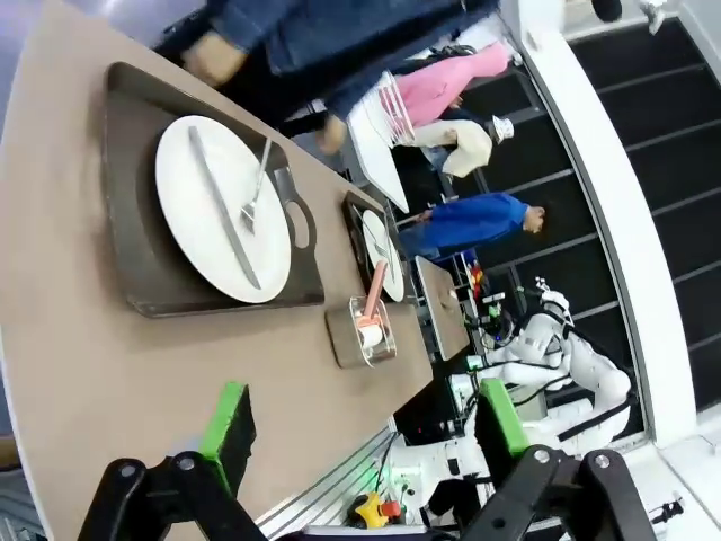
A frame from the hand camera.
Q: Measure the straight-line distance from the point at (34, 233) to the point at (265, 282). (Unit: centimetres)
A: approximately 30.7 centimetres
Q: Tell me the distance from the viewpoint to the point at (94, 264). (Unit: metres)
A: approximately 0.308 metres
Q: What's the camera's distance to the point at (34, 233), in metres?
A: approximately 0.253 metres
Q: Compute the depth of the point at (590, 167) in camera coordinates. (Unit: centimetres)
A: approximately 416.6 centimetres
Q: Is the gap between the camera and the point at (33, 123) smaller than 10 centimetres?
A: no
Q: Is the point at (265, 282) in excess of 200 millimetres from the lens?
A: yes
